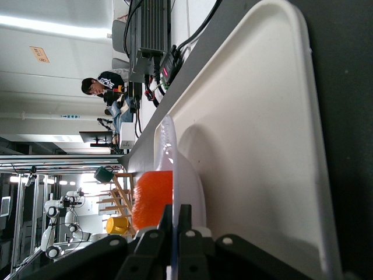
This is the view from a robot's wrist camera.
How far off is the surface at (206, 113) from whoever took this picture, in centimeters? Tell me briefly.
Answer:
Estimated at 22.4 cm.
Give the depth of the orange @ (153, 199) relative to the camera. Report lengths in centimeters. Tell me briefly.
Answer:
Looks like 19.6 cm.
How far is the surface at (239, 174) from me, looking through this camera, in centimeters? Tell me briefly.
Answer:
Close to 16.6 cm.
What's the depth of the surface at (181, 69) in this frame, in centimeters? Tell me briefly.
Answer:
Around 33.3 cm.
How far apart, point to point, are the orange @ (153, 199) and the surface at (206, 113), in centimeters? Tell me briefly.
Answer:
Straight line: 9.6 cm.
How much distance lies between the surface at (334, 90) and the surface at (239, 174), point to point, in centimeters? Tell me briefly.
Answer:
Looks like 8.7 cm.
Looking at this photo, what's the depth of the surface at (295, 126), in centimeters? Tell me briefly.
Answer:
About 11.7 cm from the camera.
